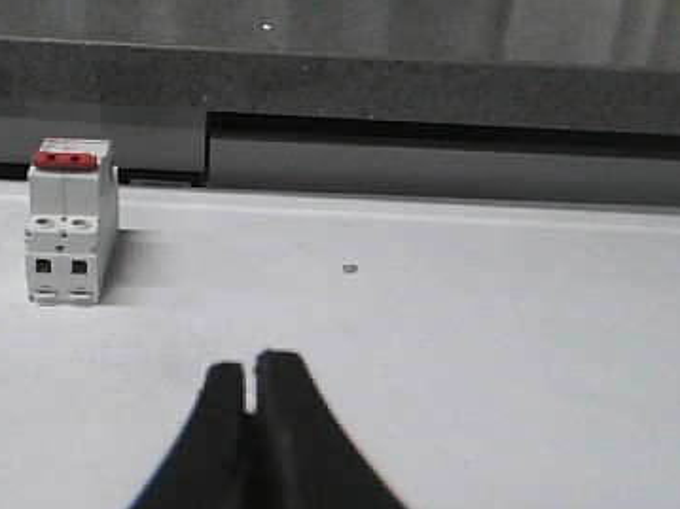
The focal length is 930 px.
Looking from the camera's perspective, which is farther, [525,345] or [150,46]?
[150,46]

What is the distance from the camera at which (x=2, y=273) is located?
0.479 meters

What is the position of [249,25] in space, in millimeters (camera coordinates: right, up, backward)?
(-57, 144, -577)

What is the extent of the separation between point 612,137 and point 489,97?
3.87 inches

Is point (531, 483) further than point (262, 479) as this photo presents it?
Yes

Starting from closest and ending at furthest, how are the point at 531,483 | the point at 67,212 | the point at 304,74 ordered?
the point at 531,483
the point at 67,212
the point at 304,74

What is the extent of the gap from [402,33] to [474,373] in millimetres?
238

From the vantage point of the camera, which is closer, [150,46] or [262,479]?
[262,479]

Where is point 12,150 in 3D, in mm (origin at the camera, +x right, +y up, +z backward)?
(-203, 64, -560)

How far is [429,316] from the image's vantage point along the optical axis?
0.484m

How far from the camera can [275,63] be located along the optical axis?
1.742 ft

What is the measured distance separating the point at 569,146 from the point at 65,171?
1.047 feet

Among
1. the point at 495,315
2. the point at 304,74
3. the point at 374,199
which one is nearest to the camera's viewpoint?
the point at 495,315

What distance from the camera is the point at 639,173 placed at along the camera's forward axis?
607 mm

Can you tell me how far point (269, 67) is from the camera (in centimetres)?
53.2

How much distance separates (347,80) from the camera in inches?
21.24

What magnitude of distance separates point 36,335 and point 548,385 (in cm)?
23.8

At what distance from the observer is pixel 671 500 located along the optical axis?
1.279 feet

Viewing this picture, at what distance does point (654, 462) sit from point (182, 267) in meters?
0.243

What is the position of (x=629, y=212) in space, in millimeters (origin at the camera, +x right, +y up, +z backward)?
(180, 27, -609)

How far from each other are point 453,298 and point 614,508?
0.148 meters

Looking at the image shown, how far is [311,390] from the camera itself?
0.103 metres

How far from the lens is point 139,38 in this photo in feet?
1.744
